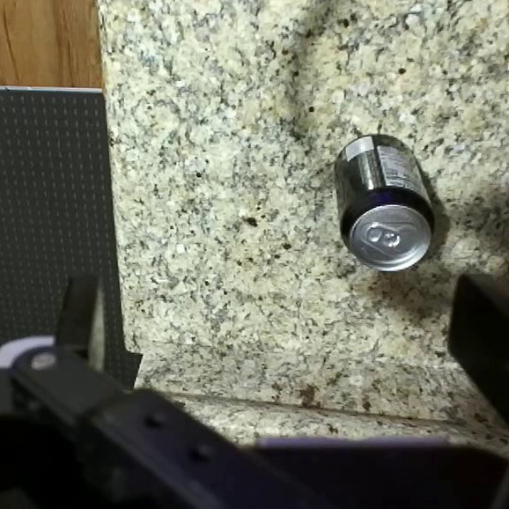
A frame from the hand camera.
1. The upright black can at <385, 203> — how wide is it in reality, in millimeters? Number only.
67
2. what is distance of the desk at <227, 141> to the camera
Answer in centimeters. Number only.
56.5
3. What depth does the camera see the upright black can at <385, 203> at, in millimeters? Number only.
444
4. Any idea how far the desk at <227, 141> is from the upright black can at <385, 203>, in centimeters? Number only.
16.6
